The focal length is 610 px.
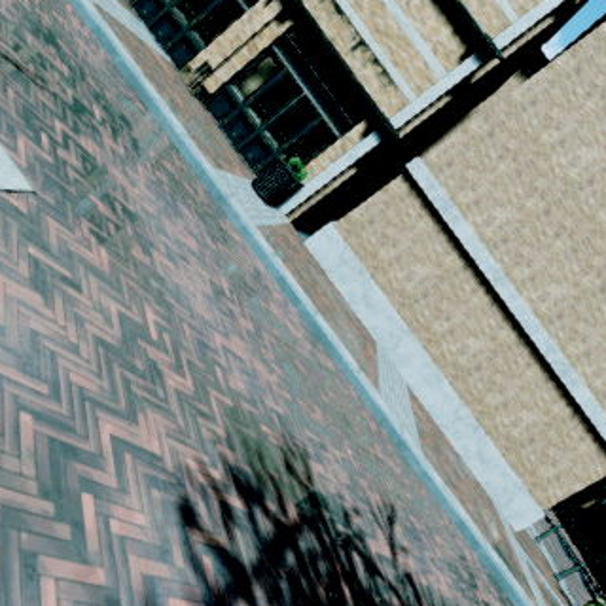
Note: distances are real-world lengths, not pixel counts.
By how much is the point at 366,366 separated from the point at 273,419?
6314mm

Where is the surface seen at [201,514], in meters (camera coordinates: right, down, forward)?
(-0.61, 1.25, 3.51)

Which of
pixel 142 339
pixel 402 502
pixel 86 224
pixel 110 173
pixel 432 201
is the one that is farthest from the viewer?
pixel 432 201

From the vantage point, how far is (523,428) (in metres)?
15.9

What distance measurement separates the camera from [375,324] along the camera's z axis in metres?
15.8

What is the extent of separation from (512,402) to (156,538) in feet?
46.7

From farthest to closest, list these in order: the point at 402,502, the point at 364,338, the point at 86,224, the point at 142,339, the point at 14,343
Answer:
the point at 364,338
the point at 402,502
the point at 86,224
the point at 142,339
the point at 14,343

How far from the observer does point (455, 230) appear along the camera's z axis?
1528 centimetres

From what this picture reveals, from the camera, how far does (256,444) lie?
4.91 m

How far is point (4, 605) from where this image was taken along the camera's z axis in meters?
2.02

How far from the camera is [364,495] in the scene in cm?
669

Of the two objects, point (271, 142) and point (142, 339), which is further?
point (271, 142)

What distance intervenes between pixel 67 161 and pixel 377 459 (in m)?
5.53

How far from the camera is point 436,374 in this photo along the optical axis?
1581cm

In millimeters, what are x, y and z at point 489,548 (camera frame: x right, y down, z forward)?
(3212, 4290, 10762)

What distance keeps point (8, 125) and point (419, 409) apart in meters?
12.0

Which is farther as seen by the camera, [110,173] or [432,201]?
[432,201]

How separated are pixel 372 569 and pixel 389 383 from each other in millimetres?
7535

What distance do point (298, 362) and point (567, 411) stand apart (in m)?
10.5

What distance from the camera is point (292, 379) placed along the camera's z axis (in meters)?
7.08

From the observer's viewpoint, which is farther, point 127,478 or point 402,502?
point 402,502

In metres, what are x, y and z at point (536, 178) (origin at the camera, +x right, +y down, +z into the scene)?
(5.55, -2.95, 15.05)

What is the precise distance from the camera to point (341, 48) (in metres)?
15.0
